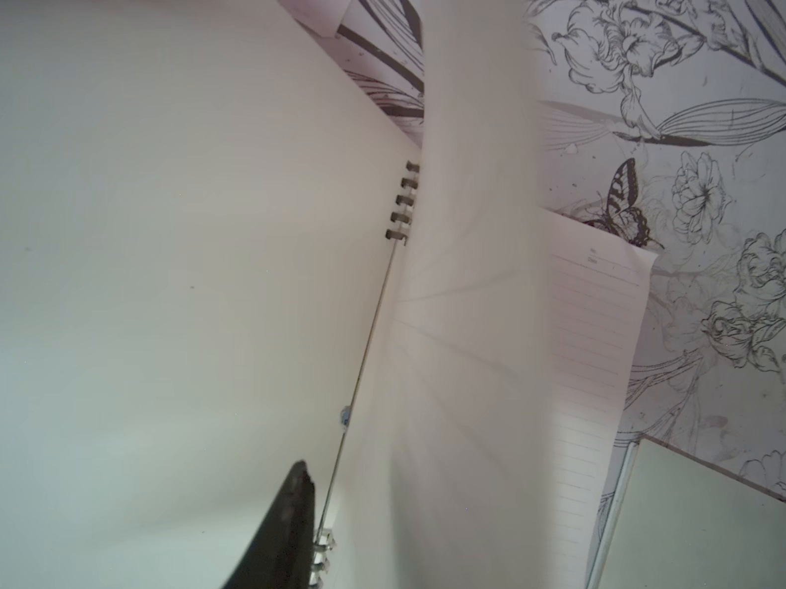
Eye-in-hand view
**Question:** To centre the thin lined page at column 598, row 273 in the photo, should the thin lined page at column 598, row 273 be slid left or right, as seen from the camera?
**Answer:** left

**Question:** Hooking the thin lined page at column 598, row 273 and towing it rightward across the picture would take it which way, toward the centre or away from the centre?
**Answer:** away from the centre

